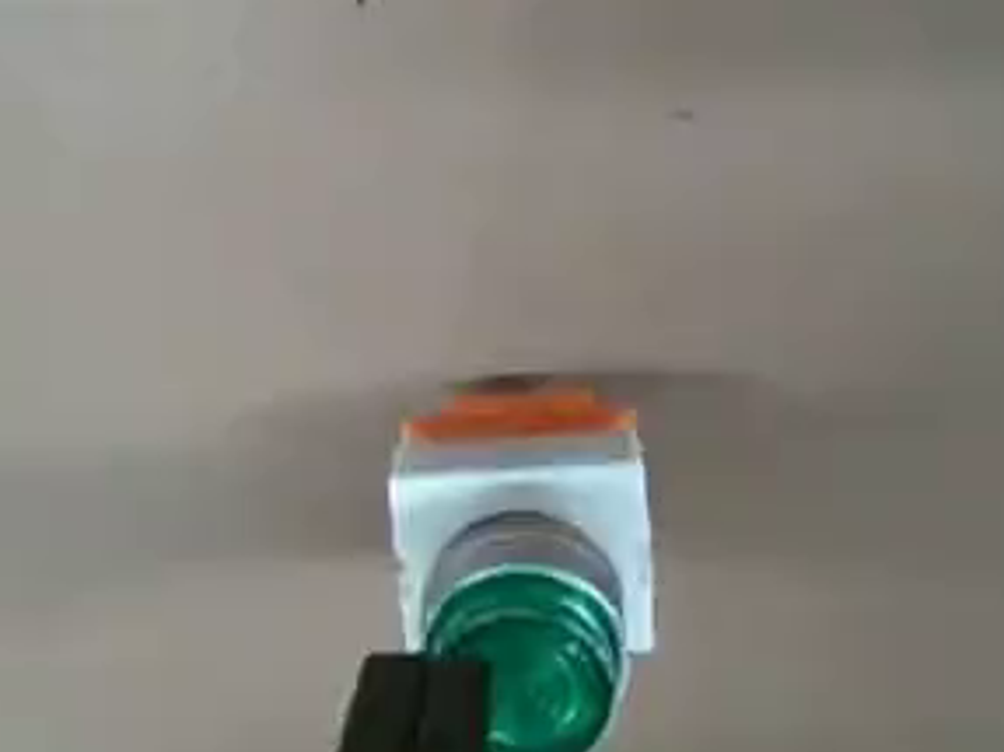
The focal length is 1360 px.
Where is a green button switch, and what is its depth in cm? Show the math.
Pixel: (547, 634)
Edges: (489, 572), (586, 750)
Size in the image = √((586 - 489)² + (750 - 572)²) = 203 px
True size ≈ 2.4 cm
Distance = focal length × true size / size in the image = 1360 × 2.4 / 203 = 16.1 cm
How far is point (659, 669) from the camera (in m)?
0.248
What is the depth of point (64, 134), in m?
0.225
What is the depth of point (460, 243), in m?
0.229
